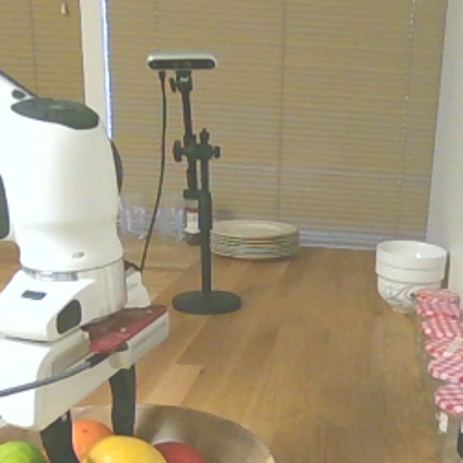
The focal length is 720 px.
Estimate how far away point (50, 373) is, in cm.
60.7
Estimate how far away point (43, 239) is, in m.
0.59
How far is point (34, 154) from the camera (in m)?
0.56
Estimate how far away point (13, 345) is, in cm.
58.5
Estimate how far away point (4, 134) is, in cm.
57.8
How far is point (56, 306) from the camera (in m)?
0.58
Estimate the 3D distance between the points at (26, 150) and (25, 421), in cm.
21.6
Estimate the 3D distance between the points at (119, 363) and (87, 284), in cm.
11.9
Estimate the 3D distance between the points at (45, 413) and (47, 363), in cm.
4.3
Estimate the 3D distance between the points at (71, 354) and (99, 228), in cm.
11.4
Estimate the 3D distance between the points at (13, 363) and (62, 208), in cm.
13.0
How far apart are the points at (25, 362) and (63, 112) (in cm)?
20.0
